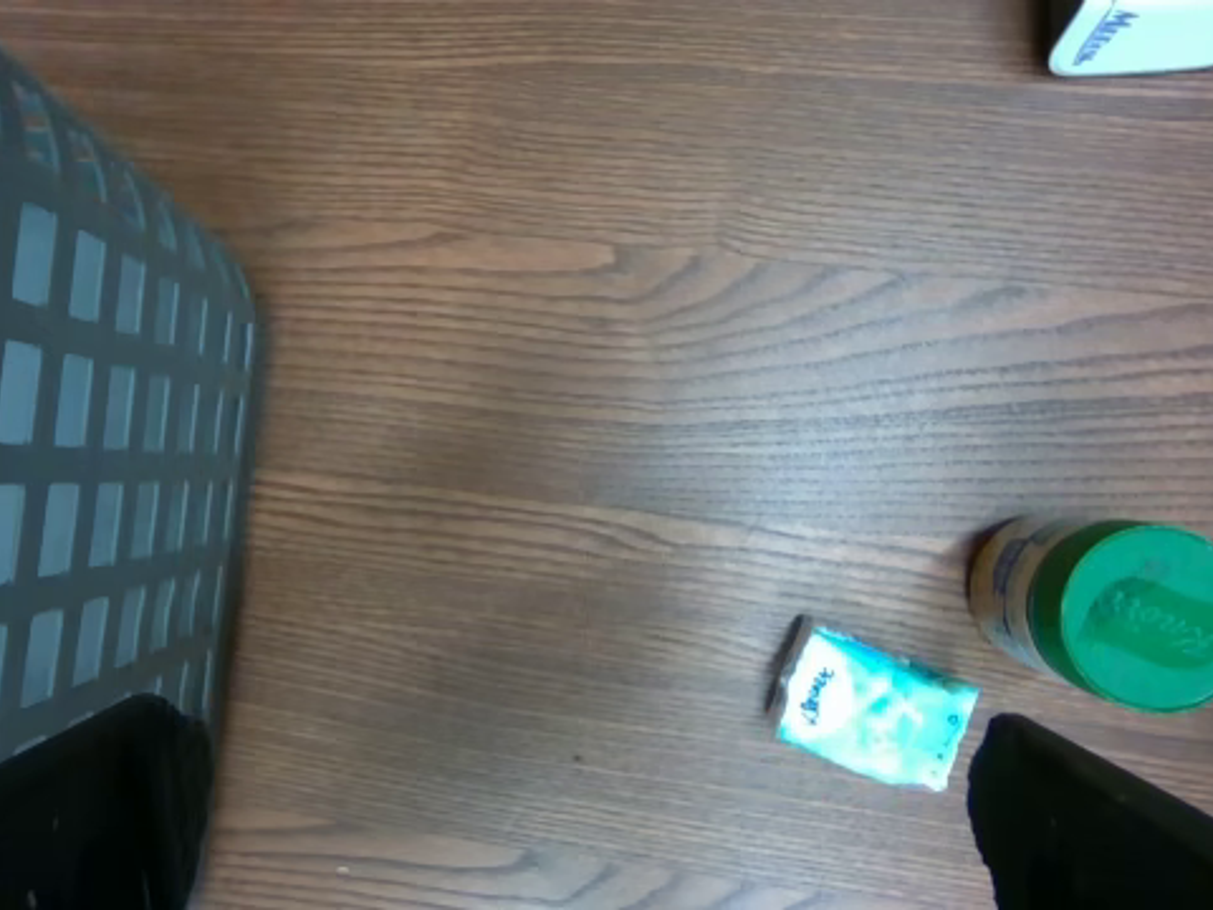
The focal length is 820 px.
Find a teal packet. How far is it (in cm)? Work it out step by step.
Pixel: (868, 709)
Edges: (781, 673), (958, 747)
Span in pixels = √((958 − 781)² + (747 − 673)²) = 192 px
True span ≈ 7.7 cm
Depth = focal length × true span / span in pixels = 820 × 7.7 / 192 = 32.9 cm
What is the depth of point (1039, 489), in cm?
36.7
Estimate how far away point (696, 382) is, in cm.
38.1
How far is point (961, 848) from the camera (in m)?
0.365
